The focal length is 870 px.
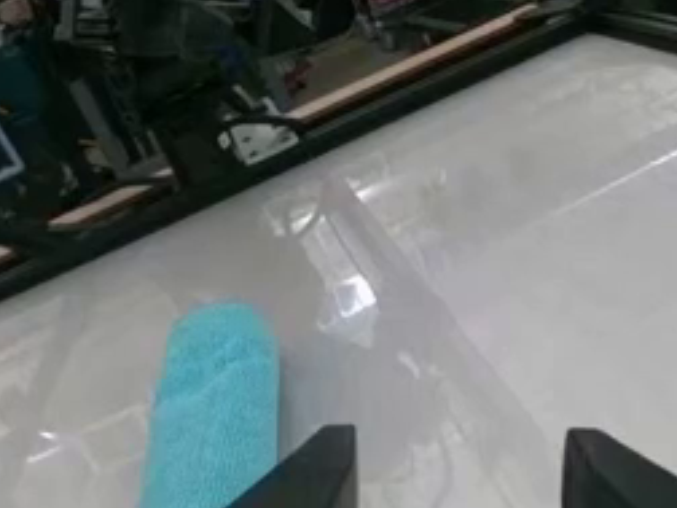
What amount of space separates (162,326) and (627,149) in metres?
0.316

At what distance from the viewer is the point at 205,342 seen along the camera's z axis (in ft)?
1.472

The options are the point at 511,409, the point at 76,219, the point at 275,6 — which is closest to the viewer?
the point at 511,409

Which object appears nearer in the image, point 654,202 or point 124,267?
point 654,202

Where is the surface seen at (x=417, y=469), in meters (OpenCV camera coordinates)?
(0.033, 0.088, 0.350)

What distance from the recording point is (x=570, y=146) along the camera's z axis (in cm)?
57.1

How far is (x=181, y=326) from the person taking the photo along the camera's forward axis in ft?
1.544

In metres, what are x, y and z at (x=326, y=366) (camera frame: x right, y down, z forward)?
(-0.006, 0.059, 0.445)

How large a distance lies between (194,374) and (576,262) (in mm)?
201

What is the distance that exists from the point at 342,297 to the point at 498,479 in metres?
0.200

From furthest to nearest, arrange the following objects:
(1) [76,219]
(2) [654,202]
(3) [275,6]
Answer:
1. (1) [76,219]
2. (3) [275,6]
3. (2) [654,202]

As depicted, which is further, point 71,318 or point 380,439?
point 71,318

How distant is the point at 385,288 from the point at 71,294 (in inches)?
11.74

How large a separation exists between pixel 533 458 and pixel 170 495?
15.1 cm

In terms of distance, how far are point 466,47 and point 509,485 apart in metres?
0.567

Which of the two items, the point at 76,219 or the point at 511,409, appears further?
the point at 76,219

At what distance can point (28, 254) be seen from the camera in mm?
744

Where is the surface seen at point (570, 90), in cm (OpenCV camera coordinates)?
(17.8, -12.4, 65.9)

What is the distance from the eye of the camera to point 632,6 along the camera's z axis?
0.763 meters

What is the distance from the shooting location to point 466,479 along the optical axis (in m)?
0.334

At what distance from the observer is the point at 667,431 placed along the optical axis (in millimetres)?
313

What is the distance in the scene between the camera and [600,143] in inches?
21.91

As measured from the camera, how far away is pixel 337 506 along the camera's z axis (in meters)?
0.080
